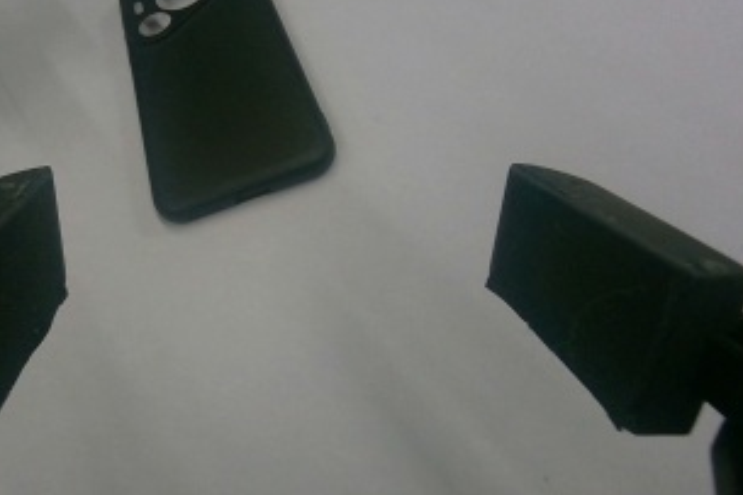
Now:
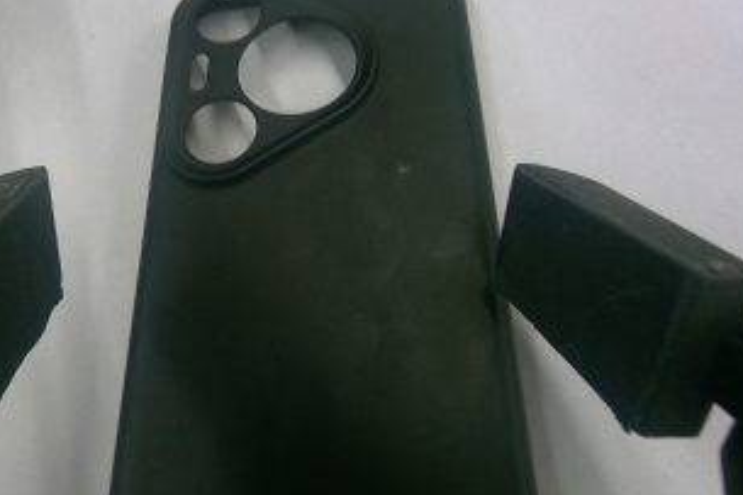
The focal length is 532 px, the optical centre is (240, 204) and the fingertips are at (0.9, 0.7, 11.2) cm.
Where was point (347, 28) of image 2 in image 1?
out of view
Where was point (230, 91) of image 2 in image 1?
[154, 9]
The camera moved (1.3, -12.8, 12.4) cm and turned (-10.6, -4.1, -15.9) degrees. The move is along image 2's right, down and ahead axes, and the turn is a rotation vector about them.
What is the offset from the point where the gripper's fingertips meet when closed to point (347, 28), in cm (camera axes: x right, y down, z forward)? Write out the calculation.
In image 1: out of view, so can't triangulate
Estimated depth ≈ 13.2 cm
Right of the camera = (x - centre x) · depth / focal length = (347 - 240) · 13.2 / 532 = 2.7 cm
Down from the camera = (y - centre y) · depth / focal length = (28 - 204) · 13.2 / 532 = -4.4 cm
From the fingertips = (right, down, depth) - fingertips = (2.7, -4.4, 13.2) - (0.9, 0.7, 11.2) = (1.8, -5.1, 2.0) cm
Is that point where the fingertips would close? no
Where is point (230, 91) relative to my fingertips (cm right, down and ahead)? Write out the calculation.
In image 1: (154, 9)
Lens distortion: small
With the camera's turn undone = (154, 9) rotated by (10.6, 4.1, 15.9) degrees = (262, -122)
Parallax in y = -122 - 91 = -213 px
Pixels from centre = -122 - 204 = -326 px
Depth = (focal length · move down - pixels from centre · move ahead) / parallax = (532 · (-12.8) - (-326) · 12.4) / (-213) = (-6809.6 - (-4042.4)) / (-213) = -2767.2 / (-213) = 13.0 cm
Right of the camera = (x - centre x) · depth / focal length = (230 - 240) · 13.0 / 532 = -0.2 cm
Down from the camera = (y - centre y) · depth / focal length = (91 - 204) · 13.0 / 532 = -2.8 cm
From the fingertips = (right, down, depth) - fingertips = (-0.2, -2.8, 13.0) - (0.9, 0.7, 11.2) = (-1.1, -3.5, 1.8) cm
Is that point where the fingertips would close? no
